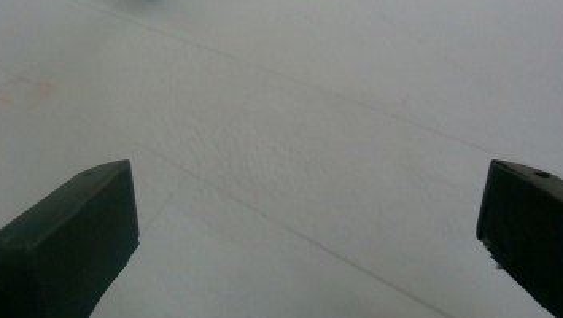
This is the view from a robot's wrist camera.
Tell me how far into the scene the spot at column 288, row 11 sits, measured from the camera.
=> Approximately 27.7cm.
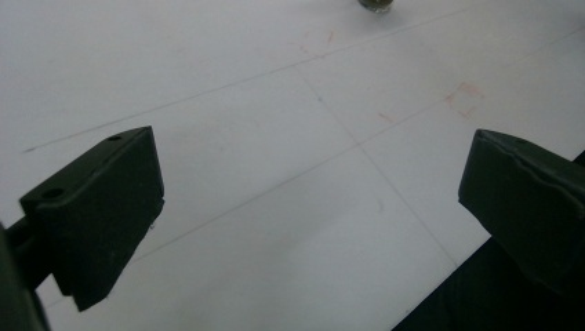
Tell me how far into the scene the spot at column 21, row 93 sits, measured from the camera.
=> Approximately 19.4cm.
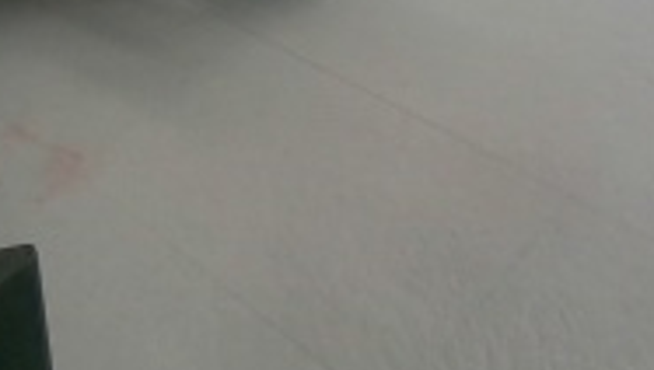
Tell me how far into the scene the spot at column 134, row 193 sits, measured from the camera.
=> Approximately 27.1cm.
